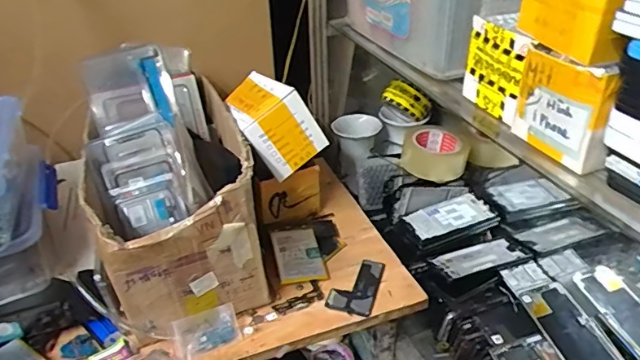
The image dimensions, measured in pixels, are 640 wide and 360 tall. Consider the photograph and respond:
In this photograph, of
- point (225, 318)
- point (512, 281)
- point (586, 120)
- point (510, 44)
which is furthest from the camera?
point (512, 281)

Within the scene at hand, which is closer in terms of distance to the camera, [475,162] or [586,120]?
[586,120]

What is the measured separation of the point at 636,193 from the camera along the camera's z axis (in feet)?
1.337

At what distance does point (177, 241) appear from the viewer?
0.524 metres

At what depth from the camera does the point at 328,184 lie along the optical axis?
88.5 cm

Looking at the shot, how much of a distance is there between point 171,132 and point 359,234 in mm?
312

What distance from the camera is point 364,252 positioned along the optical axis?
28.50 inches

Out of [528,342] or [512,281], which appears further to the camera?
[512,281]

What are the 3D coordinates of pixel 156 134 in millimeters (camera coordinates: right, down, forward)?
(-206, -57, 627)

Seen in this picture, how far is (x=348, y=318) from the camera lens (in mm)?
623

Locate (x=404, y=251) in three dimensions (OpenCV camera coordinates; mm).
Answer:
(139, 117, 818)

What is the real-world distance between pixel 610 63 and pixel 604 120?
4.7 centimetres

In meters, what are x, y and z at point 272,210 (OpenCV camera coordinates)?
(-0.072, 0.046, 0.752)

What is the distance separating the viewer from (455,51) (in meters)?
0.611

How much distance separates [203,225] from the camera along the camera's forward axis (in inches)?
20.86

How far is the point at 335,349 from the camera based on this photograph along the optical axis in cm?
100.0

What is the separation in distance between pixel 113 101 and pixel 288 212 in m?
0.304

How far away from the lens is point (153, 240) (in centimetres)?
50.9

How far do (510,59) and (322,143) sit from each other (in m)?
0.300

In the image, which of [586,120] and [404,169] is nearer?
[586,120]

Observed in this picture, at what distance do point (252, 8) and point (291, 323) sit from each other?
2.438 feet

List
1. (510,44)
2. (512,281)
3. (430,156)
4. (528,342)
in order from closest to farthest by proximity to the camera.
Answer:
(510,44), (528,342), (512,281), (430,156)

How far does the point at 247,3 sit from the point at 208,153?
502mm
